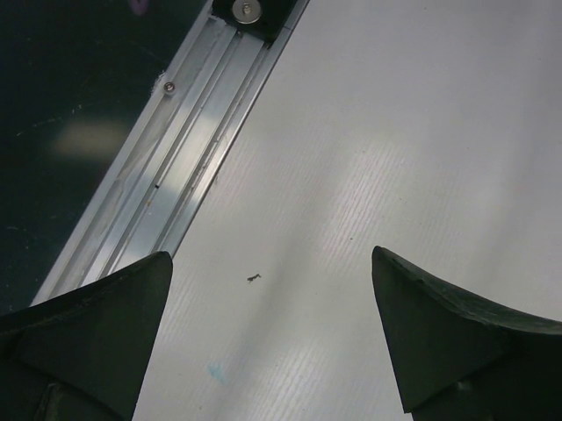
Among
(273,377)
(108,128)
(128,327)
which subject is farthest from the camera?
(108,128)

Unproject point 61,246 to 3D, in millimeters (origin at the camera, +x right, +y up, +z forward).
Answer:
(-193, -30, 300)

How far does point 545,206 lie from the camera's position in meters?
0.316

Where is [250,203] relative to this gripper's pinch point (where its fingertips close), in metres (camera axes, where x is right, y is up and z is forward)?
(-0.023, 0.027, 0.161)

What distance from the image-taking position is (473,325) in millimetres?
71

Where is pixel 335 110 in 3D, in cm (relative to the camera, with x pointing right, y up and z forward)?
(4.9, 9.7, 32.5)

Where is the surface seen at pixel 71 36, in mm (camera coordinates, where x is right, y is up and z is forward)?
(-201, 168, 326)

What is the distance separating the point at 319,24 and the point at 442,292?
0.319 metres

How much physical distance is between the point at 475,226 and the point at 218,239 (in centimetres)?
23.2

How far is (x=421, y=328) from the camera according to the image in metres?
0.096

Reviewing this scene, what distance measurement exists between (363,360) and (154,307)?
0.221m

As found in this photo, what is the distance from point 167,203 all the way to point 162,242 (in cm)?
3.4

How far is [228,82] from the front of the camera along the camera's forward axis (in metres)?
0.326

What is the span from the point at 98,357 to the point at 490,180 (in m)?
0.339

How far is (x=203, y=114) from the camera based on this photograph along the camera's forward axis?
0.321 m

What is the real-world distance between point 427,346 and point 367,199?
0.229 metres

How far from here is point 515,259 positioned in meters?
0.309

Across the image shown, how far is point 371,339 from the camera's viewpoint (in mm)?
297

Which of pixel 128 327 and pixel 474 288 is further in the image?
pixel 474 288

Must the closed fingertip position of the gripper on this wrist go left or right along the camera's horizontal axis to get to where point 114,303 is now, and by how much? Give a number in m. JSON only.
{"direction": "left", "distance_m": 0.043}

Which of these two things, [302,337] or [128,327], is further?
[302,337]

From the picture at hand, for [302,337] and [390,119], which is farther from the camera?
[390,119]

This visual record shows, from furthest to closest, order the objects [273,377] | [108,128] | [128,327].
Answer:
[108,128] → [273,377] → [128,327]

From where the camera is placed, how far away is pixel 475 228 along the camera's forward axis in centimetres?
31.2

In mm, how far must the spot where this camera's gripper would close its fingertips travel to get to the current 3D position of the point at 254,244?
158

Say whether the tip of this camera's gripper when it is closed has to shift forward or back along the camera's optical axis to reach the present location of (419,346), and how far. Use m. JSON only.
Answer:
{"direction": "back", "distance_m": 0.051}

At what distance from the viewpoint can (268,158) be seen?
317 mm
